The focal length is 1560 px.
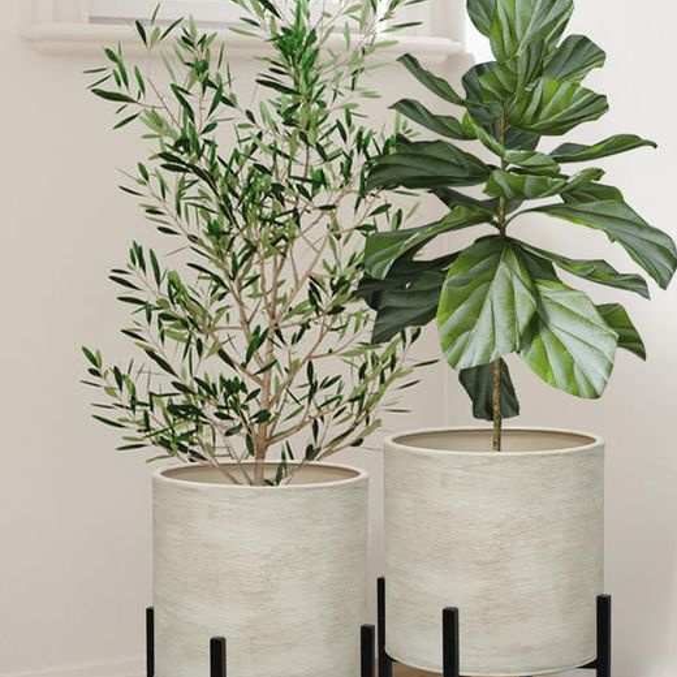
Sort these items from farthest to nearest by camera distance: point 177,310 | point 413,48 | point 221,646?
point 413,48, point 177,310, point 221,646

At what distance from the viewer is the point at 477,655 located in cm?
207

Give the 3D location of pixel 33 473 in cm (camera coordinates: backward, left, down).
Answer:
(-260, 51, 22)

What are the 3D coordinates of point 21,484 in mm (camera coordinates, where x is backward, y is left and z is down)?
(-2589, 526, 243)

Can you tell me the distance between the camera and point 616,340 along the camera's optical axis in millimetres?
1951

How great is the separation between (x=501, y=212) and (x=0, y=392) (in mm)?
936

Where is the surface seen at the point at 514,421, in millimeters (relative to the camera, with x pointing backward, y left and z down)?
(-2889, -327, 153)

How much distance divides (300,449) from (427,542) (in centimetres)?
80

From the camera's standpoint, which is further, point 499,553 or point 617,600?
point 617,600

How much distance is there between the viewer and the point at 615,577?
265 cm

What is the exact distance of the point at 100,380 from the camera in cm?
267

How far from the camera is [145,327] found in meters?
2.64

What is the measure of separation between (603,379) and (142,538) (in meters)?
1.06

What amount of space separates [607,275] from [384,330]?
31 centimetres

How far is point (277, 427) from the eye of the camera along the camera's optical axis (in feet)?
9.03

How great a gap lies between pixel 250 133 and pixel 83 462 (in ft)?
2.13

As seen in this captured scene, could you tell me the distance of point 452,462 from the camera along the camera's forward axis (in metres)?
2.05

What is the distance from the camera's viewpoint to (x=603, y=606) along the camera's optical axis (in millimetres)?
2122

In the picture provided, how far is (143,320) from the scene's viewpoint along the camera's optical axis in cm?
266

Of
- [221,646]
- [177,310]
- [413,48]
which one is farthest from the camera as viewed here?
[413,48]

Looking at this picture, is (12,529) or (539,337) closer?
(539,337)

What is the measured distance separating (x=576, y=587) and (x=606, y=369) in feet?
1.11

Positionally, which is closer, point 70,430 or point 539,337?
point 539,337
